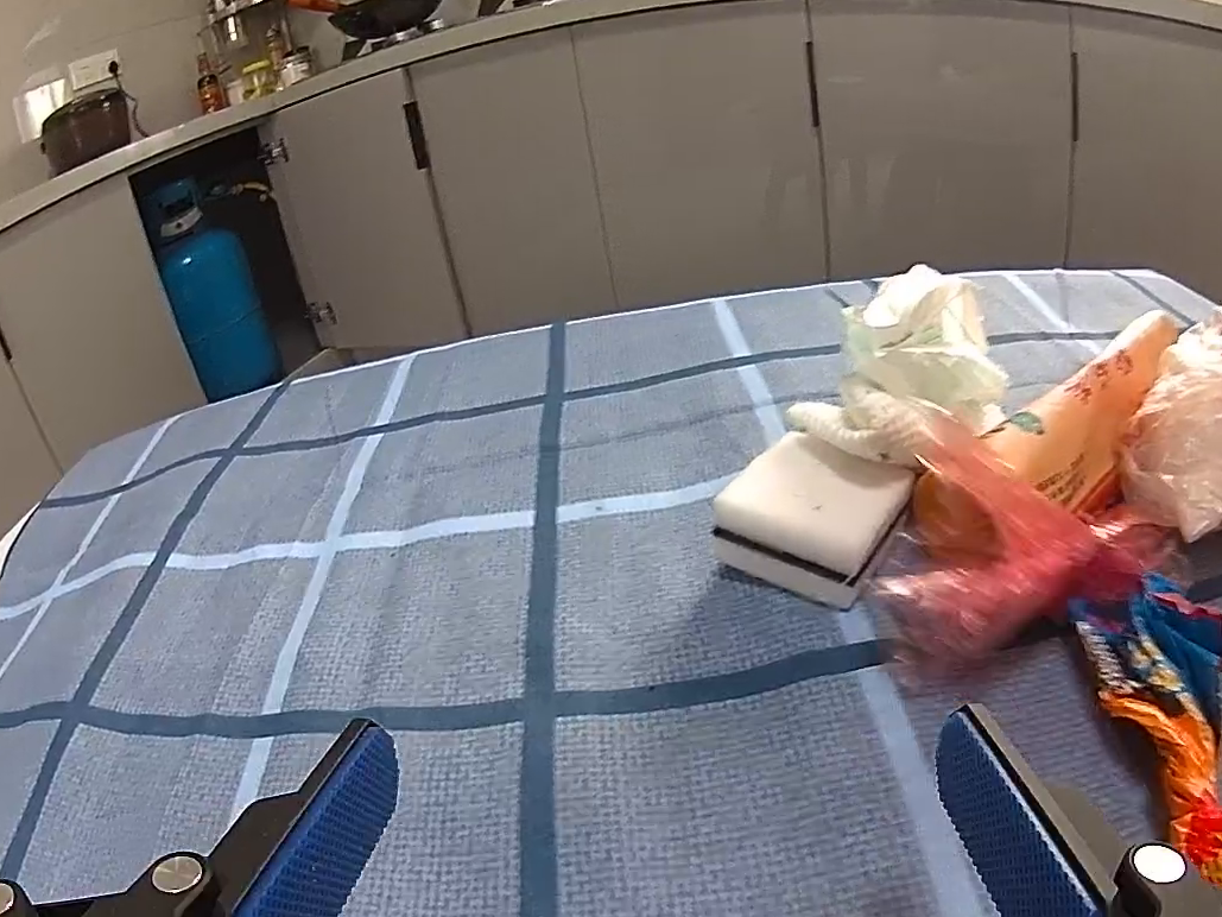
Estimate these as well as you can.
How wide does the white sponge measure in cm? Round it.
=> 6 centimetres.
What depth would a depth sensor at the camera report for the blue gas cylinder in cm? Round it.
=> 149 centimetres.
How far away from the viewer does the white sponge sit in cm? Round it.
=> 24 centimetres.
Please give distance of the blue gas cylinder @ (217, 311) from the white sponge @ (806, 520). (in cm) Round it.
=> 175 centimetres.
